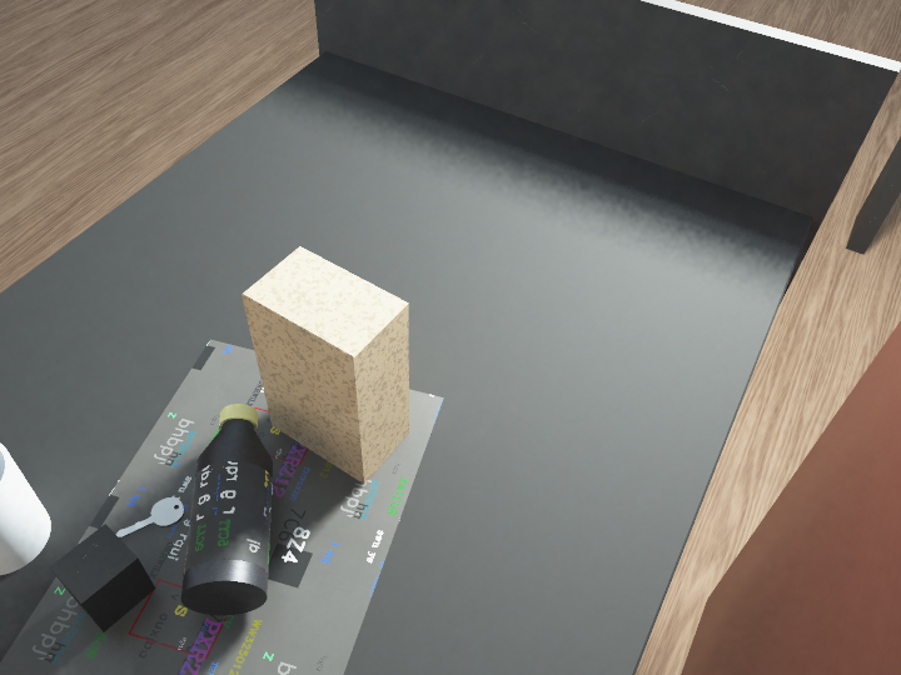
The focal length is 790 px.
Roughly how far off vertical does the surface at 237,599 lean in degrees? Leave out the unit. 0
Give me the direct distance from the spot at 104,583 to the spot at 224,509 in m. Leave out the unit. 0.088
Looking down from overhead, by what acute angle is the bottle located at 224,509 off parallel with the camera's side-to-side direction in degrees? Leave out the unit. 84
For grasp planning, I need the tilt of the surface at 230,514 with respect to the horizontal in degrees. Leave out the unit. 11
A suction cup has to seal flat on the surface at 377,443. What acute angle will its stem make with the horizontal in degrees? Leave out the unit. 0
